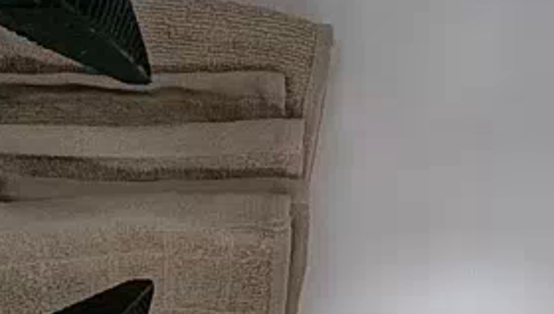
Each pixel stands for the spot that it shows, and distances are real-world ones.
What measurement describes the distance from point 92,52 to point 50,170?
0.09 meters

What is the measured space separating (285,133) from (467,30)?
114 millimetres

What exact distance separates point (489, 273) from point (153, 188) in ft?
0.74

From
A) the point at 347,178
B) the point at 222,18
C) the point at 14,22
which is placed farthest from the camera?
the point at 347,178

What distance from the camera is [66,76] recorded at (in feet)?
0.75

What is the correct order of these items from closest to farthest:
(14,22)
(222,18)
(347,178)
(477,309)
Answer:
(14,22) → (222,18) → (347,178) → (477,309)

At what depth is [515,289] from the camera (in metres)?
0.28

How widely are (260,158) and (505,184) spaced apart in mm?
156

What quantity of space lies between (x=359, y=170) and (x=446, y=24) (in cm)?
9.3

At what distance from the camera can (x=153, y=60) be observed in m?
0.22

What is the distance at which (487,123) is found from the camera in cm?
24.4

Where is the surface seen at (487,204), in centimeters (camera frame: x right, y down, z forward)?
(13.5, 3.0, 26.2)

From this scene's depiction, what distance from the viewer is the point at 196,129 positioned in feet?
0.73

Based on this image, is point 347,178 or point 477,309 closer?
point 347,178

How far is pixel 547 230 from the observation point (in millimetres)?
269

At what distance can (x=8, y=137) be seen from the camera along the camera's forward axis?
22.6 cm

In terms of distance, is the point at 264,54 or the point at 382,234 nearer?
the point at 264,54

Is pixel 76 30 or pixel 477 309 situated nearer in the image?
pixel 76 30

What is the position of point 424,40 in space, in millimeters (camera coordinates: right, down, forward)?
(80, -63, 229)

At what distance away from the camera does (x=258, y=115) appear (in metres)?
0.23

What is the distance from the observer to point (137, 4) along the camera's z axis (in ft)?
0.71

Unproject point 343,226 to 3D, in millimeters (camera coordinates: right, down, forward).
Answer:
(42, 43, 263)

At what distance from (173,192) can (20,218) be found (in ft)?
0.24
